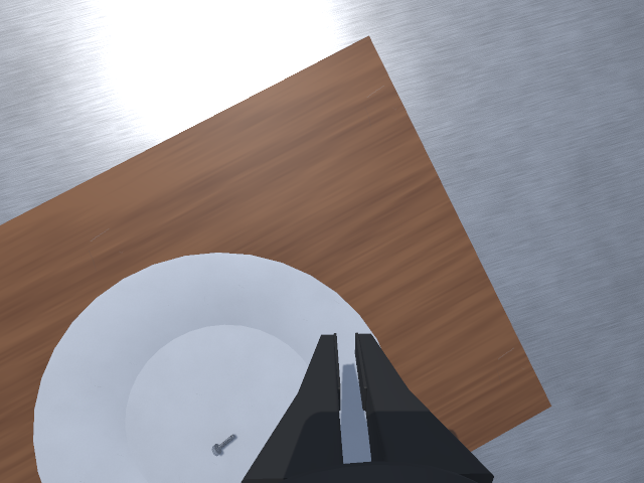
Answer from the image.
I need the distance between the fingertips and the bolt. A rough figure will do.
That's about 14cm.

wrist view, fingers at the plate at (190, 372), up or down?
Down in the wrist-cam view.

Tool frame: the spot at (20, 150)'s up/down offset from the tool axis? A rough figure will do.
Go 7cm up.

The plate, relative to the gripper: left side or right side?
My answer: left.

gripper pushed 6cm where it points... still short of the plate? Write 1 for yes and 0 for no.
0

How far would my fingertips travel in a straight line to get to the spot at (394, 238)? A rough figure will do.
The fingertips are 10cm from the spot at (394, 238).

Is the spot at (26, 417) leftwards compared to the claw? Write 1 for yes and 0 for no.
1

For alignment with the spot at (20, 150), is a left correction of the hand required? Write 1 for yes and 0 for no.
1

